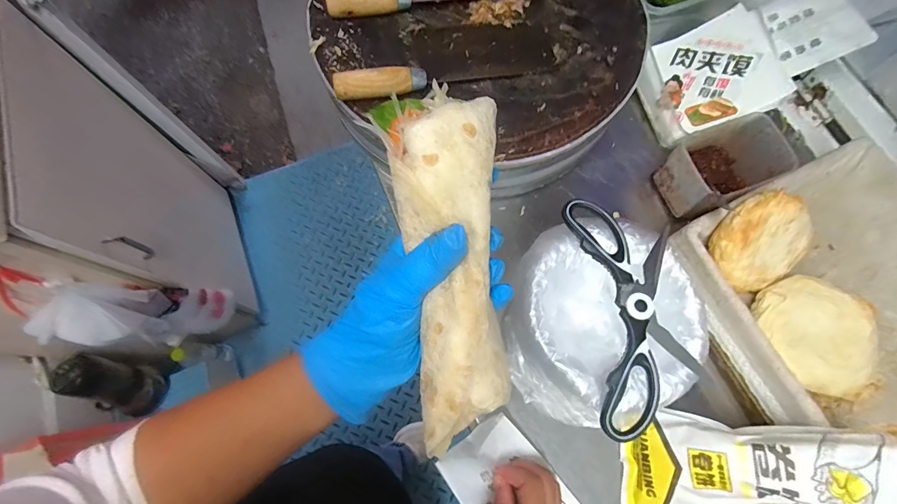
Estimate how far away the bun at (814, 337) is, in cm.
39.1
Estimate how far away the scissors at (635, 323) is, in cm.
35.2
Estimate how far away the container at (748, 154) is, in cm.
44.7
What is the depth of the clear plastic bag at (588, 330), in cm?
38.8
